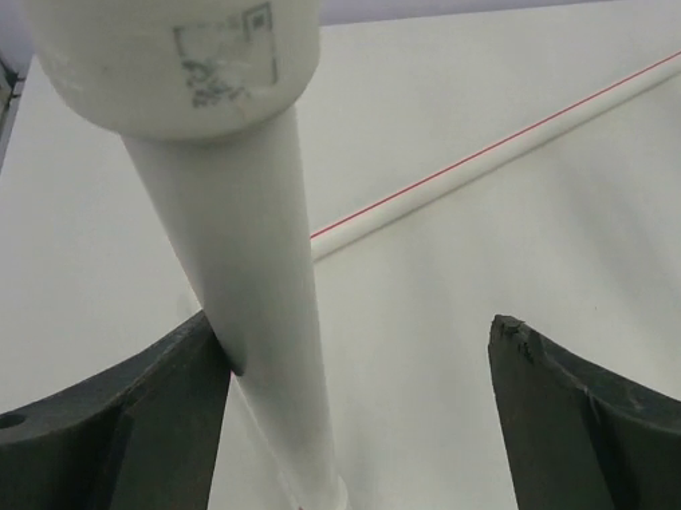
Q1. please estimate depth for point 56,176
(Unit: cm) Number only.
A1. 52.3

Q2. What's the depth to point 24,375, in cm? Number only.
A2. 41.3

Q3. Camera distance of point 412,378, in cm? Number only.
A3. 39.7

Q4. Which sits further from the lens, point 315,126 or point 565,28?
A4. point 565,28

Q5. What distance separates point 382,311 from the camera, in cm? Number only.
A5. 43.0

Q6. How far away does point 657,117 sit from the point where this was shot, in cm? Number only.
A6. 54.7

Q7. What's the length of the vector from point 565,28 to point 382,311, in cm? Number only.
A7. 45.9

